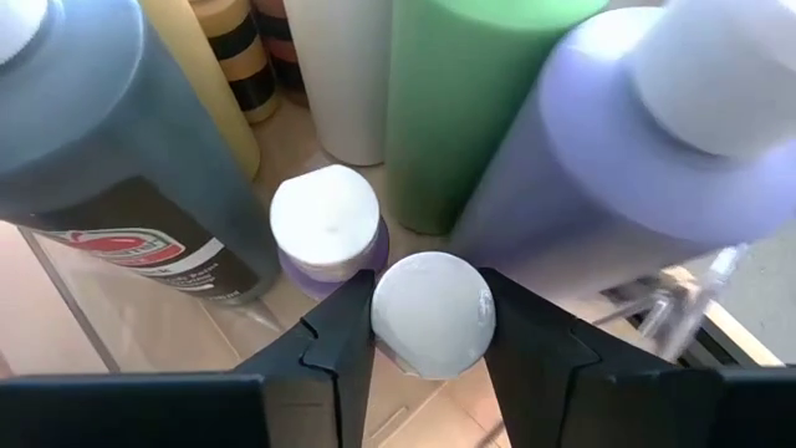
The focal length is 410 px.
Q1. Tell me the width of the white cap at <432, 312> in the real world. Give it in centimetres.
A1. 2.5

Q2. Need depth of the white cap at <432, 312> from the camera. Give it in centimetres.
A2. 8.6

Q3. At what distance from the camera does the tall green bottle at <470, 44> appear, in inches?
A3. 3.5

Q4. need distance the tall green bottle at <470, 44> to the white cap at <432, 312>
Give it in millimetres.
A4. 59

